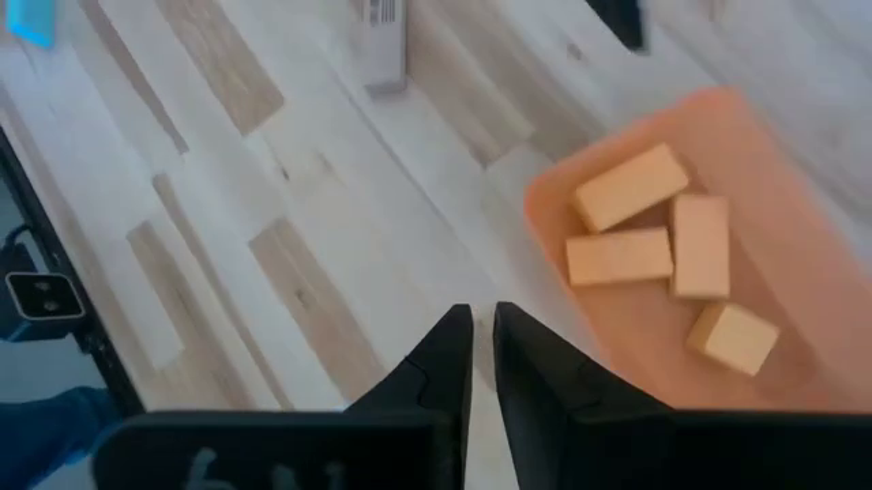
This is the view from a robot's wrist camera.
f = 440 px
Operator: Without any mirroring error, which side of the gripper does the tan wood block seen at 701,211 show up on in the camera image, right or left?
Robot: right
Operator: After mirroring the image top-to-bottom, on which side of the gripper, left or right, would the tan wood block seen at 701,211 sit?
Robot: right
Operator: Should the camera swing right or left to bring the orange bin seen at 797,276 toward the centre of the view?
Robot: right
